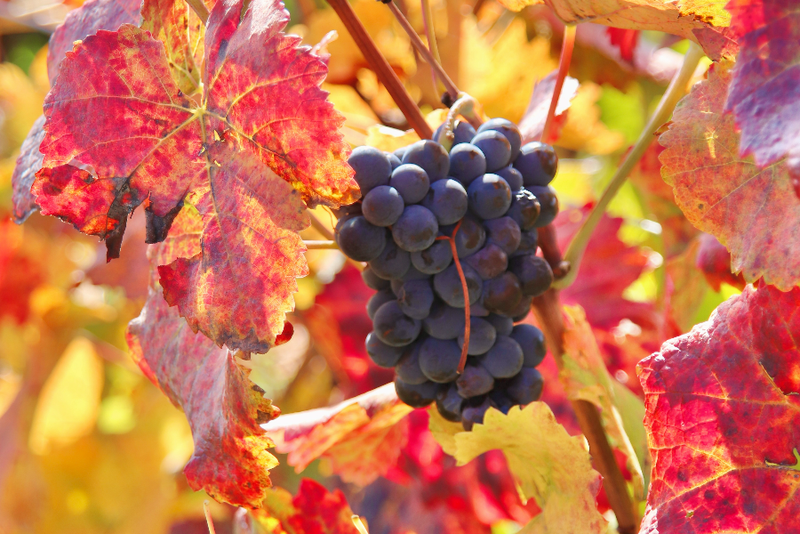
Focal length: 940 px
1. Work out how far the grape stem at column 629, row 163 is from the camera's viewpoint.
0.347 m
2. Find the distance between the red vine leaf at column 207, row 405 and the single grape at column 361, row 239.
0.075 m
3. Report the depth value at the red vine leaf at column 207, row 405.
0.308 m
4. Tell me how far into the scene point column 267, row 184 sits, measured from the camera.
0.276 m
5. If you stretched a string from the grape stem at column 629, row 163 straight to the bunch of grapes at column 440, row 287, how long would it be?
0.093 m
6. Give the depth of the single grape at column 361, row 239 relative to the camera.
0.293 m
